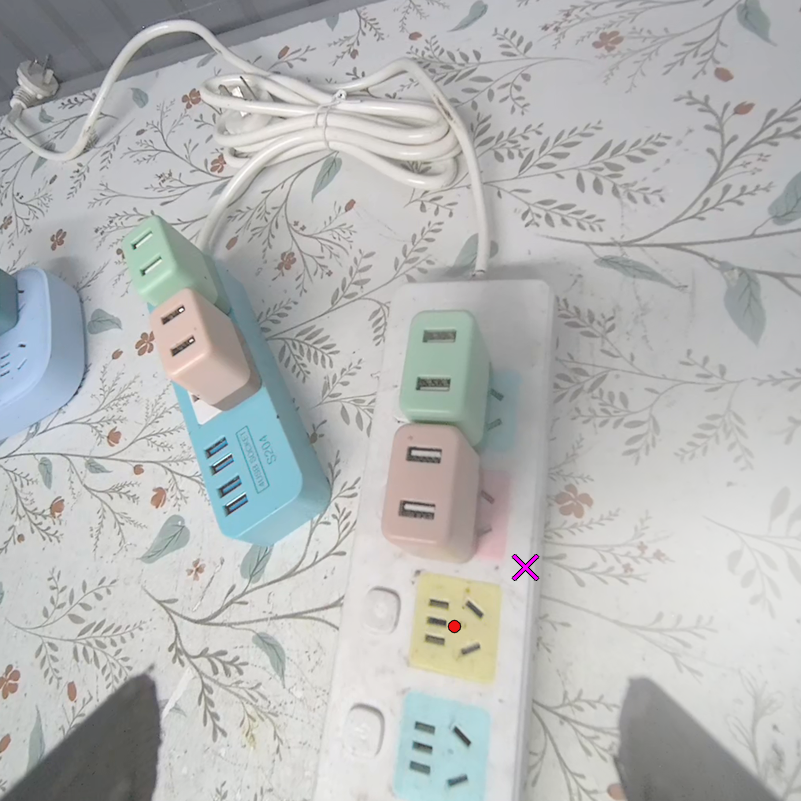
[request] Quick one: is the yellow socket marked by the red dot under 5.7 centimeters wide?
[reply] Yes.
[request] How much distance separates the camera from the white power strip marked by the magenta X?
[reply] Looks like 21 centimeters.
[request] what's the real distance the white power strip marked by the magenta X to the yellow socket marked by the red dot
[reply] Looks like 4 centimeters.
